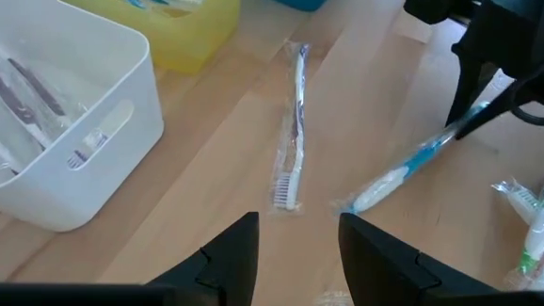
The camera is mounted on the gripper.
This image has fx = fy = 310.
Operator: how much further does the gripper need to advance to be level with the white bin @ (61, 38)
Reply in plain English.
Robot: Looking down the gripper's axis, the fingertips are behind the white bin @ (61, 38) by 169 mm.
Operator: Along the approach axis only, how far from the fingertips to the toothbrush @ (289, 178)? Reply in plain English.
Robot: Projected onto the approach axis, the distance from the fingertips to the toothbrush @ (289, 178) comes to 132 mm.
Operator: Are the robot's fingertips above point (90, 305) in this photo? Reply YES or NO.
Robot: YES.
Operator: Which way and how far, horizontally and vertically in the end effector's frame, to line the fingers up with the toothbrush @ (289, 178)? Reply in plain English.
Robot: The sideways and vertical offset from the gripper's axis to the toothbrush @ (289, 178) is 5 mm right and 33 mm down.
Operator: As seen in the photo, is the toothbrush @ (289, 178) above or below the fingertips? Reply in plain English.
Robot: The toothbrush @ (289, 178) appears above the fingertips in the photo.
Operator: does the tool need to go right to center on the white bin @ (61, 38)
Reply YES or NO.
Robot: NO.
